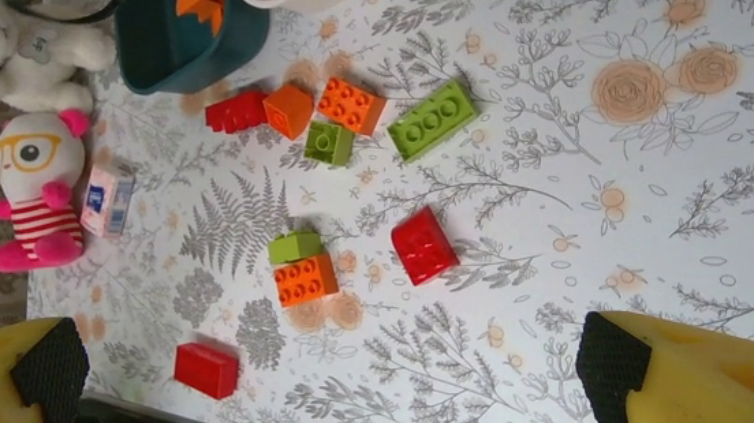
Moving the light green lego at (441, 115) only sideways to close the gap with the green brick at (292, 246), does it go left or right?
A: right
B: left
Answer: B
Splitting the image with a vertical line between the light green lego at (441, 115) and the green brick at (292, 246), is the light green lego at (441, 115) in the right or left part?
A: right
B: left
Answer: A
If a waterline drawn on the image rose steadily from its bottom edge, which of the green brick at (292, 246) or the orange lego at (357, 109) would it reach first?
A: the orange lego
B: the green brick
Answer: B
